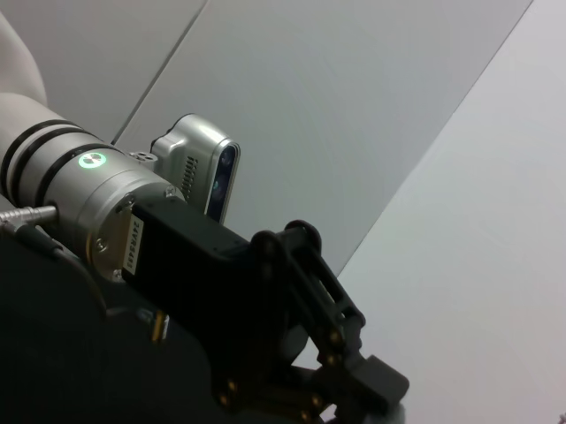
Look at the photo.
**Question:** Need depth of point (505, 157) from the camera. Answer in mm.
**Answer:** roughly 681 millimetres

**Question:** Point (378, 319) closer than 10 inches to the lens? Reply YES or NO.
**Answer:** NO

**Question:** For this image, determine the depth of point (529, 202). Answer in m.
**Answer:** roughly 0.624 metres

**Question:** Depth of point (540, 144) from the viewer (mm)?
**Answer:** roughly 651 millimetres

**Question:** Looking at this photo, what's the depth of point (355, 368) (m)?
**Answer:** roughly 0.186 metres

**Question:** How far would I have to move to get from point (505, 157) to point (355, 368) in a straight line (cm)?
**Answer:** roughly 56.8 centimetres

